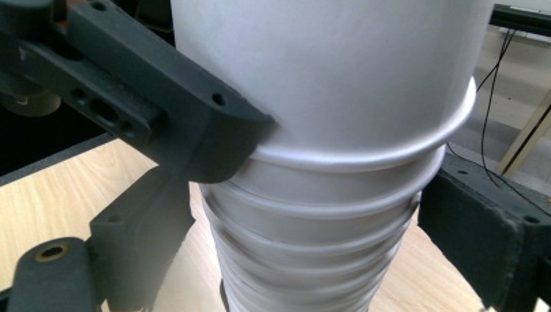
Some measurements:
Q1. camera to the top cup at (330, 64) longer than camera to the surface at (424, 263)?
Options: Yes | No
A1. No

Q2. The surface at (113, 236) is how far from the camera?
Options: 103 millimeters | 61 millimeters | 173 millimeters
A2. 61 millimeters

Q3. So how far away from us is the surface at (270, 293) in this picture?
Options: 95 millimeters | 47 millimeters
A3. 95 millimeters

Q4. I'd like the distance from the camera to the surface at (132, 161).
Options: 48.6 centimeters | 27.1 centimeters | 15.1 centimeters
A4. 48.6 centimeters

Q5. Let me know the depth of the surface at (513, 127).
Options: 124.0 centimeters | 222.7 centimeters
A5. 124.0 centimeters

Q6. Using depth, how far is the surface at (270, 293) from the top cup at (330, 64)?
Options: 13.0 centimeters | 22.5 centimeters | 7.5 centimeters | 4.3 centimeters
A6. 7.5 centimeters

